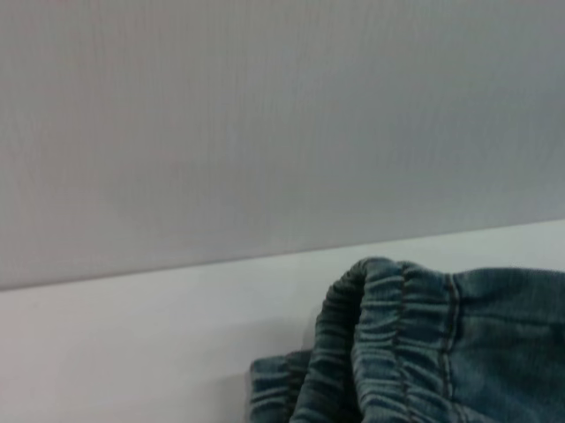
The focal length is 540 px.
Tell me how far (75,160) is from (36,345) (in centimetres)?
9.8

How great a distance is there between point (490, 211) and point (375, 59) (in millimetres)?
155

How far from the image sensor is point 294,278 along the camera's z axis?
1.046 feet

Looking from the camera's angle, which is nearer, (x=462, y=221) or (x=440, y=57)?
(x=440, y=57)

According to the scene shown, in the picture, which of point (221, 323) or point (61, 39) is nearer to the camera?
point (61, 39)

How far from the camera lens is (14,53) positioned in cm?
21.9

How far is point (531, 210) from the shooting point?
0.370 metres

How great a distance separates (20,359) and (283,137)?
0.173 meters

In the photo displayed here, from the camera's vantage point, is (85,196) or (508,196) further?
(508,196)

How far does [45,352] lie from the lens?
0.273 m

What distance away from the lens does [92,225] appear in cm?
28.9

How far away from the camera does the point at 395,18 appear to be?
0.248 metres

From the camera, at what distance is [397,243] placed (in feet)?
1.145

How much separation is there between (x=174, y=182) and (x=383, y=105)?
0.383ft

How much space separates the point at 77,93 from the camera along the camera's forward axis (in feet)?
0.779

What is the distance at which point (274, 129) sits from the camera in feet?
0.902

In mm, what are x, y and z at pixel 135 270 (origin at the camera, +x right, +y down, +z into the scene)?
(-83, 34, 320)

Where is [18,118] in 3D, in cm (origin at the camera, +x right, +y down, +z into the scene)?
(-11.3, -4.2, 23.9)

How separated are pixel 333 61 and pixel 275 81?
2.9 centimetres

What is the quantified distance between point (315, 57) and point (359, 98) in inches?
1.40

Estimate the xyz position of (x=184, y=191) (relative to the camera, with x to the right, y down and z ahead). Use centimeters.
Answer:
(-4.9, -1.2, 28.9)
